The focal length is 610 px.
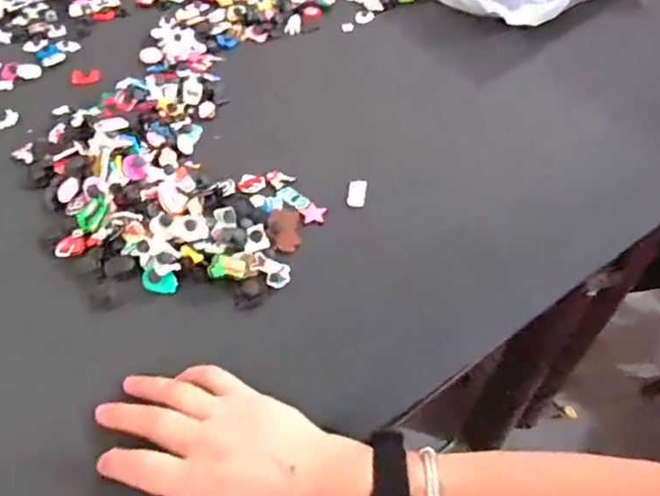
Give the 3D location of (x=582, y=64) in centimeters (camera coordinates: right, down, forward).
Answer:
(37.2, -27.6, 91.0)

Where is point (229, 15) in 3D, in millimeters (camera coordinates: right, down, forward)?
(-129, -295, 731)

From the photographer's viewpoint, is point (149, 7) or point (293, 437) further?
point (149, 7)

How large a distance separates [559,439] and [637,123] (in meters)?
0.668

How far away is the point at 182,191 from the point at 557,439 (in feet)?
3.410

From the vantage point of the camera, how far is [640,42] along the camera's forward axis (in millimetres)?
855

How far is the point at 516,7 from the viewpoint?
689mm

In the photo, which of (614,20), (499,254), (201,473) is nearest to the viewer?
(201,473)

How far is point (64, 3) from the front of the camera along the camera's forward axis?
730 mm

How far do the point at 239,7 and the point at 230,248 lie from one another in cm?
38.8

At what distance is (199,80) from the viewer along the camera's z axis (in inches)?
25.04

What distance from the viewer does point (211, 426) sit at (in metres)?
0.395

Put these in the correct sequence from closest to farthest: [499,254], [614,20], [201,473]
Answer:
[201,473], [614,20], [499,254]

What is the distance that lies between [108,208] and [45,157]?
109mm

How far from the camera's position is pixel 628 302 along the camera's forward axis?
5.111ft

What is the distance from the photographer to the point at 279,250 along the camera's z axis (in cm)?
51.9

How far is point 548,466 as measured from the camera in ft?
1.406

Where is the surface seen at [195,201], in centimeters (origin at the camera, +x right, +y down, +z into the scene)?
(-12.0, -4.3, 52.5)

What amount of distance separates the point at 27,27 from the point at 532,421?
114.6 centimetres

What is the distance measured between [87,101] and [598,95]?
731 millimetres

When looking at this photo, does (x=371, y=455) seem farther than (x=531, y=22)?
No

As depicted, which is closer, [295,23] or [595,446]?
[295,23]

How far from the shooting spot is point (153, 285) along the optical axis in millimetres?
485
